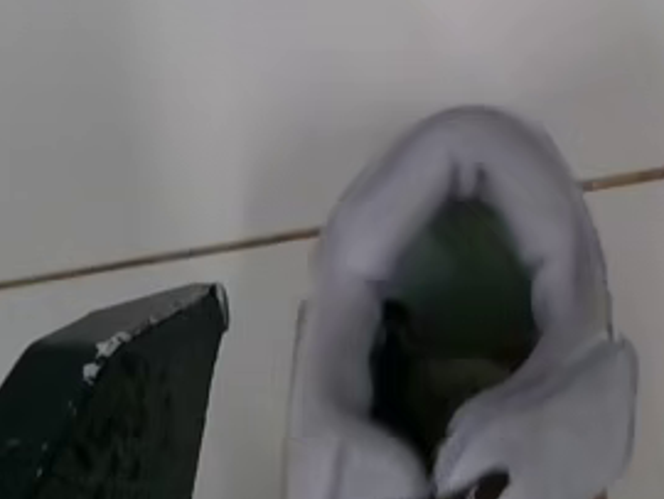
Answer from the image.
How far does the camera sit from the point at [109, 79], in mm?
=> 246
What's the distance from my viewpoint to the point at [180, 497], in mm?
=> 90
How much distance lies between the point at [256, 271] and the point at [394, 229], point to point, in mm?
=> 59
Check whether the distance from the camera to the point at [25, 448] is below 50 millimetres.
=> No.
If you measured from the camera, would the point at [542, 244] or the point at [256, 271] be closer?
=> point at [542, 244]
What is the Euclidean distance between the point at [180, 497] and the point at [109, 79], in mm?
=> 174
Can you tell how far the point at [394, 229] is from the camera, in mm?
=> 174
